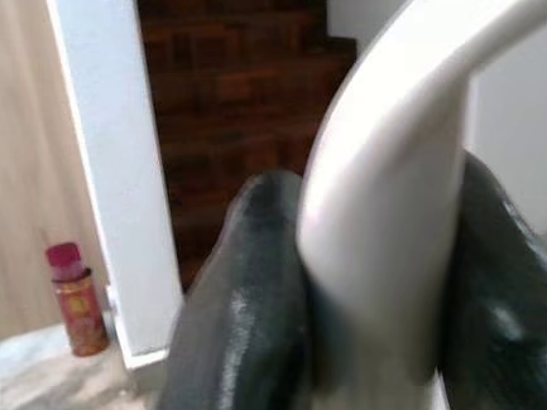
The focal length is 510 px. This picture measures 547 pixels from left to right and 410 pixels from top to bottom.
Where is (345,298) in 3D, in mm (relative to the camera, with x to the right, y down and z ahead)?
(9, 12, 65)

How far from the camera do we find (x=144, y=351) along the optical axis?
1.205 metres

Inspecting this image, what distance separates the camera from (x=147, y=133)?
1.050 m

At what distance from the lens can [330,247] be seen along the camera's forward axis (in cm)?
6.3

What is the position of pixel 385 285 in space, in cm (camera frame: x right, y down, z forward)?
(1.4, 1.0, 6.3)

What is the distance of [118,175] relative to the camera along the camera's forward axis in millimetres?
1057

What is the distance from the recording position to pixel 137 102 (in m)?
1.026

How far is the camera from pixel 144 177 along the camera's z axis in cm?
107.6

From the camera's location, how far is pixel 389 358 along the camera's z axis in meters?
0.069

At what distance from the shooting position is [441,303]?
6.6cm

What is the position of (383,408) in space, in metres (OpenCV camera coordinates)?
(0.016, 0.030, 0.075)

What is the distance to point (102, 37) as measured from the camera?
0.971 metres
